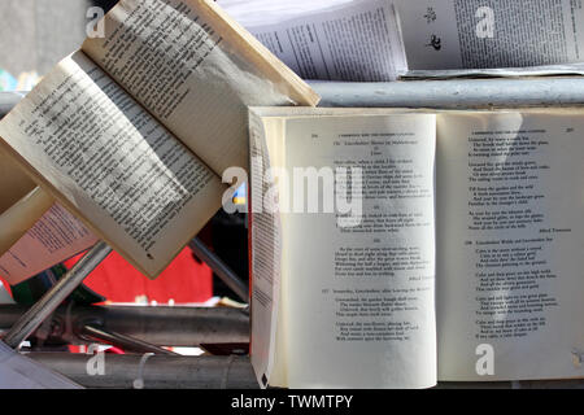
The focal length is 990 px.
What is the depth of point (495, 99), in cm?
71.8
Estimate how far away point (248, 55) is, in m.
0.730
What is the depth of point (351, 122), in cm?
70.0
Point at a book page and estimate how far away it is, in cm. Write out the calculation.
Location: (264, 254)
Edges: (256, 114), (266, 384)
Size in the image = sqrt((266 - 256)^2 + (384 - 114)^2) = 270 px
True size ≈ 19.5 cm
Depth = focal length * true size / size in the image = 990 * 19.5 / 270 = 71.5 cm
